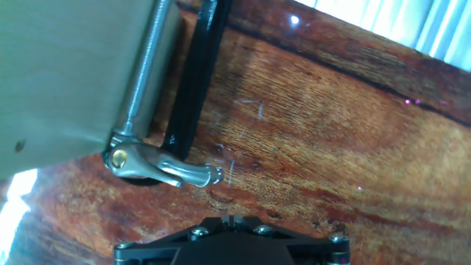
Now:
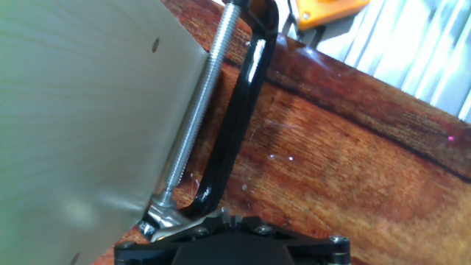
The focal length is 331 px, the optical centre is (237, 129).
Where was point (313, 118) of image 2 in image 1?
[276, 60]
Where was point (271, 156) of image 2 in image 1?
[238, 100]
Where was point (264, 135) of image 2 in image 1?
[229, 80]
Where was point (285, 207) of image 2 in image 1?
[255, 148]
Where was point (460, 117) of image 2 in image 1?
[417, 48]
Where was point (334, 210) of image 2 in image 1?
[301, 146]
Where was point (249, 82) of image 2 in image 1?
[208, 24]
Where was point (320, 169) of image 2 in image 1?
[285, 109]
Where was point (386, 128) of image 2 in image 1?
[346, 63]
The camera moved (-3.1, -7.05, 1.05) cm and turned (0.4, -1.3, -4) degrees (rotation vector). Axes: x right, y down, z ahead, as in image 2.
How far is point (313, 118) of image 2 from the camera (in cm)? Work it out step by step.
Match in image 1: (276, 60)
Lens distortion: small
With the camera's turn undone = (276, 60) rotated by (-0.4, 1.3, 4) degrees = (288, 65)
Disparity in y = 65 - 118 = -53 px
Pixels from centre = 65 - 129 = -64 px
Depth = (focal length * move down - pixels from centre * move ahead) / disparity = (331 * (-7.05) - (-64) * 1.05) / (-53) = (-2333.55 - (-67.2)) / (-53) = -2266.35 / (-53) = 42.8 cm
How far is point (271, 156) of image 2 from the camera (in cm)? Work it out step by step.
Match in image 1: (238, 100)
Lens distortion: small
With the camera's turn undone = (238, 100) rotated by (-0.4, 1.3, 4) degrees = (247, 103)
Disparity in y = 103 - 156 = -53 px
Pixels from centre = 103 - 129 = -26 px
Depth = (focal length * move down - pixels from centre * move ahead) / disparity = (331 * (-7.05) - (-26) * 1.05) / (-53) = (-2333.55 - (-27.3)) / (-53) = -2306.25 / (-53) = 43.5 cm
